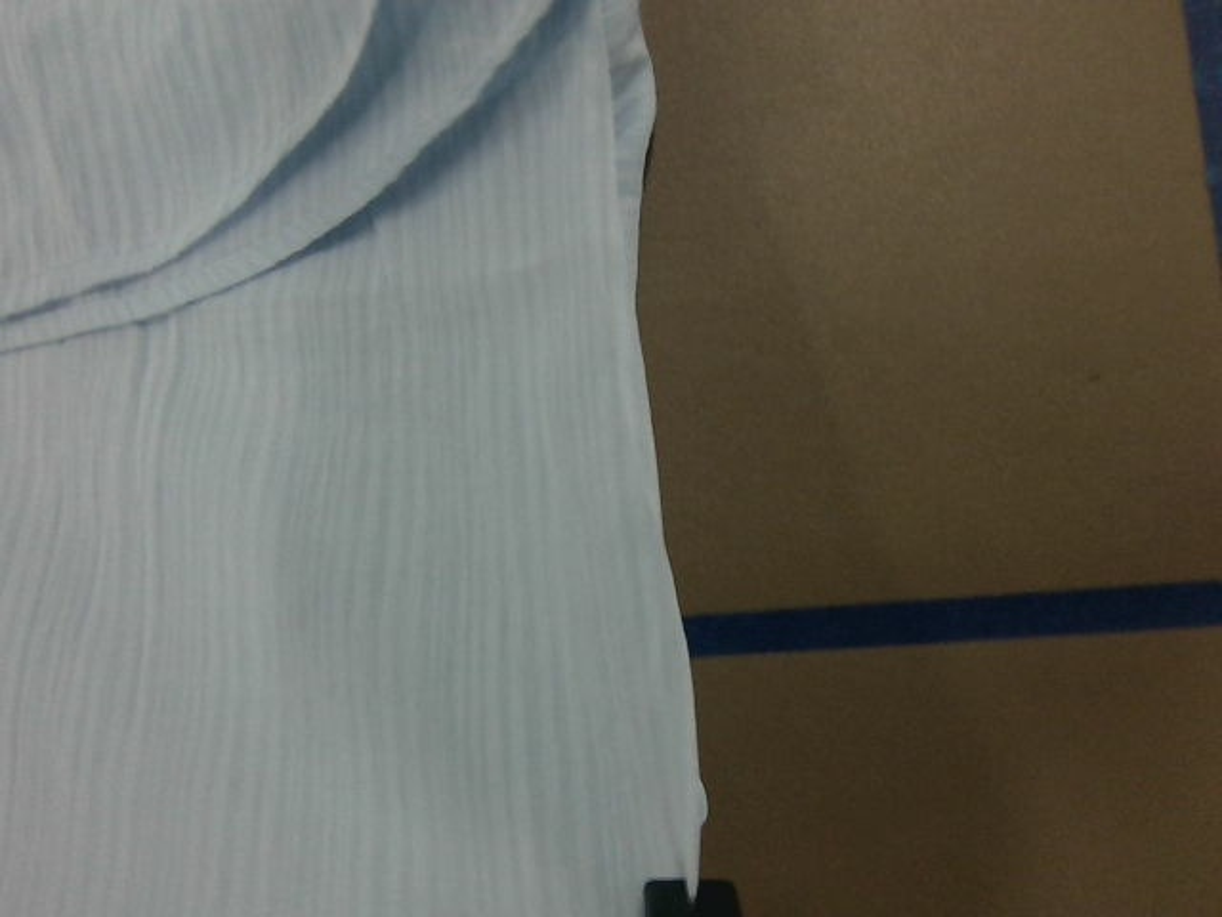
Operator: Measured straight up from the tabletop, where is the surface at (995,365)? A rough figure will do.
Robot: 0.00m
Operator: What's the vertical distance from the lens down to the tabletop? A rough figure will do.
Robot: 0.21m
